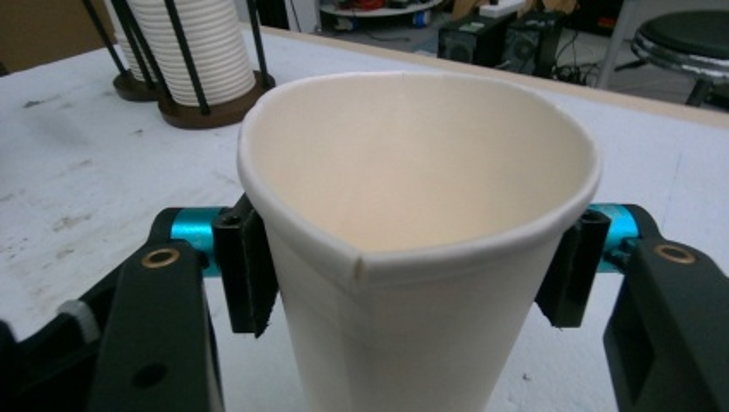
Say how much deeper point <573, 67> sits than point <24, 333>. Use centimeters. Format: JSON
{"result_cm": 157.9}
In this image, which is closer: point <434, 24> or point <576, 335>? Format: JSON
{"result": "point <576, 335>"}
Depth of point <616, 96> from the viewer, in centimeters? Format: JSON
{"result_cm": 30.8}
Is point <630, 79> or is point <551, 369> the farther one from the camera? Format: JSON
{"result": "point <630, 79>"}
